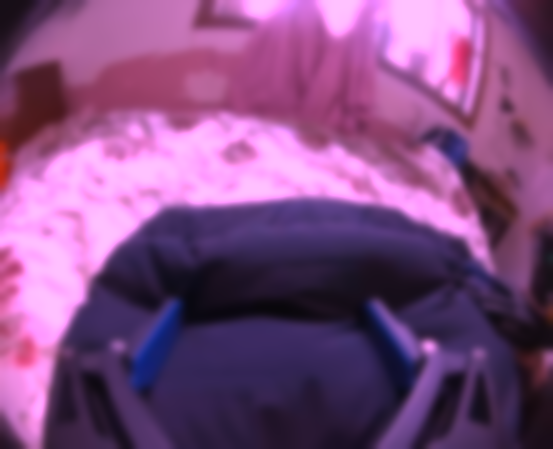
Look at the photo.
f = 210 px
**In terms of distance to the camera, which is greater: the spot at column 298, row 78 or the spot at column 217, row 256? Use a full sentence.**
Comparing how far the spot at column 298, row 78 and the spot at column 217, row 256 are from the camera, the farther is the spot at column 298, row 78.

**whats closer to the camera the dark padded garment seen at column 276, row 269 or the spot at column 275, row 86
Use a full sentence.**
Looking at the dark padded garment seen at column 276, row 269 and the spot at column 275, row 86, the camera sits closer to the dark padded garment seen at column 276, row 269.

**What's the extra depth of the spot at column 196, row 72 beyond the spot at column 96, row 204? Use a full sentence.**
The additional distance from the camera to the spot at column 196, row 72, beyond the spot at column 96, row 204, is 49.7 cm.

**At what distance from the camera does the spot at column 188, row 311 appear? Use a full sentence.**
The range from the camera to the spot at column 188, row 311 is 11.5 cm.

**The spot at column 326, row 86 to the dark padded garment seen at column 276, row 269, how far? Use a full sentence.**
Measured in 3D, the distance from the spot at column 326, row 86 to the dark padded garment seen at column 276, row 269 is 96.2 cm.

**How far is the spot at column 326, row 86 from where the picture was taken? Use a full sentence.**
The distance between the camera and the spot at column 326, row 86 comes out to 73.9 cm.

